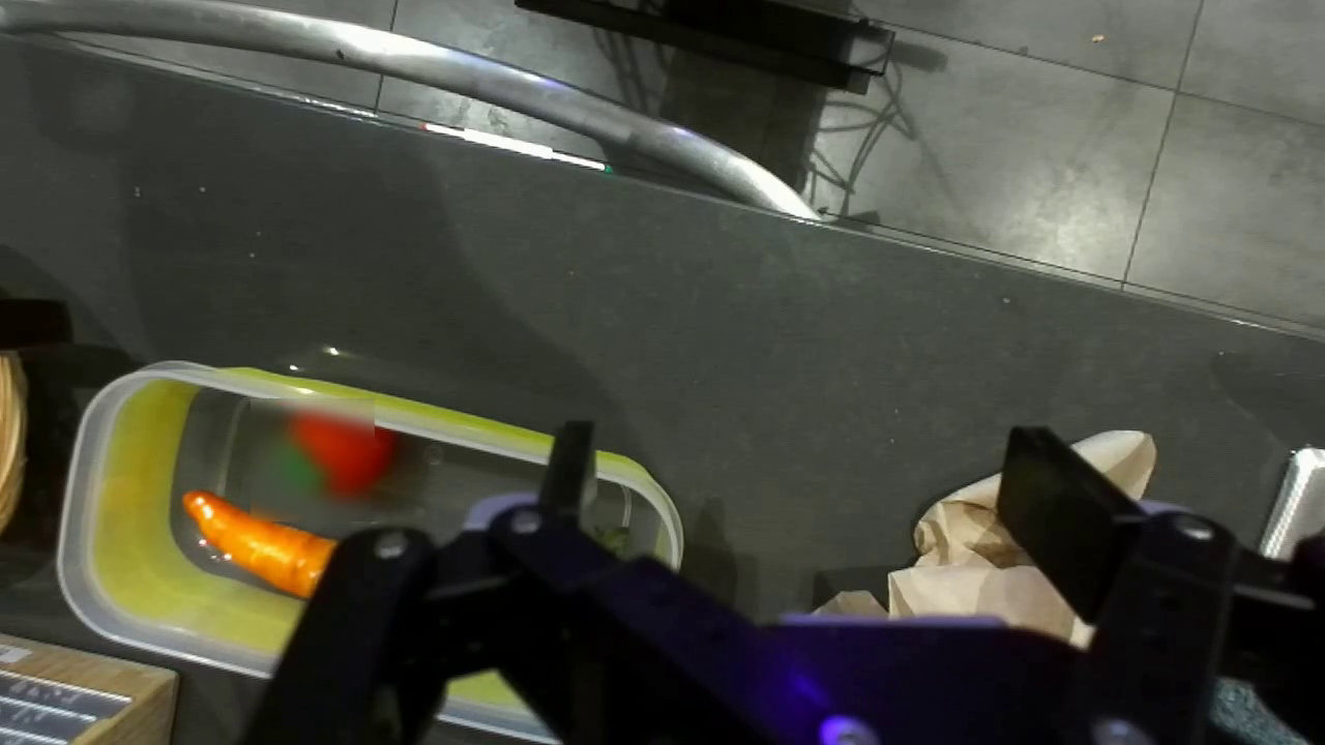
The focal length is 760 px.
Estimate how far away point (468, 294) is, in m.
0.357
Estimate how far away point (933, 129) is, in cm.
121.2
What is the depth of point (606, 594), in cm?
9.1
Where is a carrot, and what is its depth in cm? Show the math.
Position in the image: (273, 549)
Edges: (241, 567), (260, 519)
Apparent size = sqrt((260 - 241)^2 + (567 - 519)^2) = 52 px
Physical size: about 2.2 cm
Depth = focal length * physical size / apparent size = 760 * 2.2 / 52 = 32.2 cm
